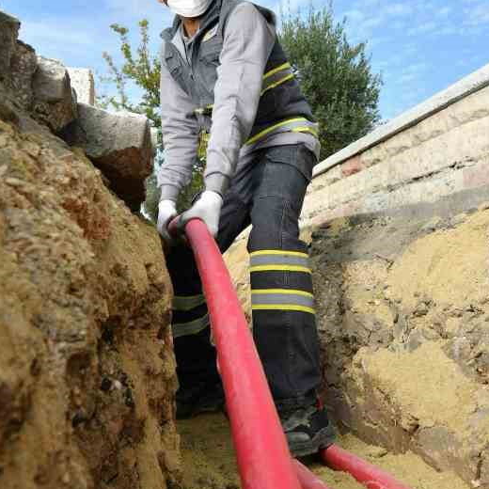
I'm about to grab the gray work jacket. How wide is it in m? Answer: 0.51
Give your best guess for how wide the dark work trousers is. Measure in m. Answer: 0.42
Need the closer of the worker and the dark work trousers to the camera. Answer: dark work trousers
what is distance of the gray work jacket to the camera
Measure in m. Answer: 2.35
